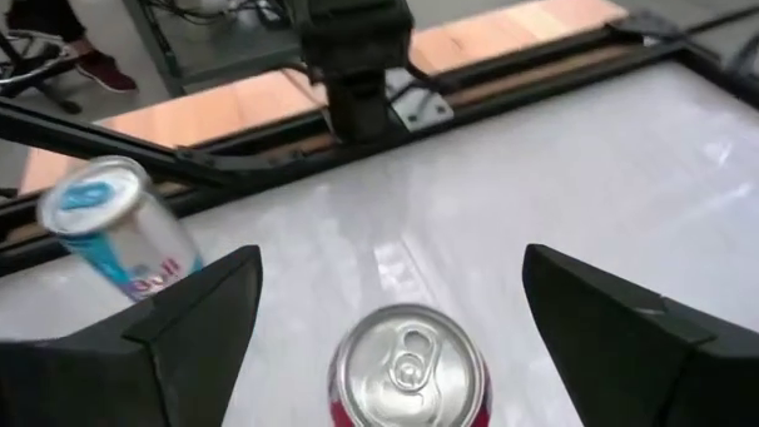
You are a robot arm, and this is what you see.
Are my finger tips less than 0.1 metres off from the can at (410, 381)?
Yes
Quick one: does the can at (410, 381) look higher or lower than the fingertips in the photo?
Lower
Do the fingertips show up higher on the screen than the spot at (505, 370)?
Yes
